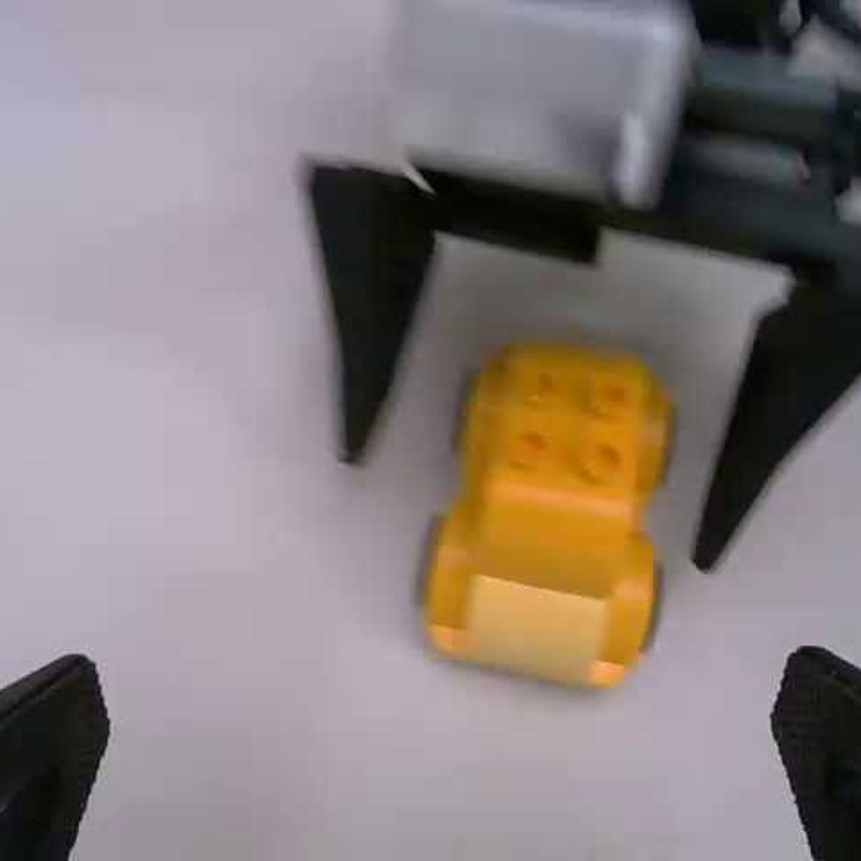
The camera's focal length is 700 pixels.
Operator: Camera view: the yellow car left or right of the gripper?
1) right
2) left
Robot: 1) right
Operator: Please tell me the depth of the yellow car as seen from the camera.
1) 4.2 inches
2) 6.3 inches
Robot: 2) 6.3 inches
